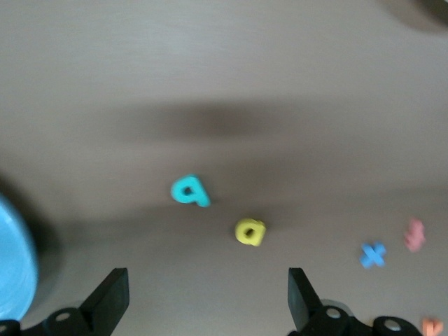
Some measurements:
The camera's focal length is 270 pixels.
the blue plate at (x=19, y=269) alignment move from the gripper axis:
17.7 centimeters to the left, 3.3 centimeters down
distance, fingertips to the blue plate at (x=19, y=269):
19.6 centimeters
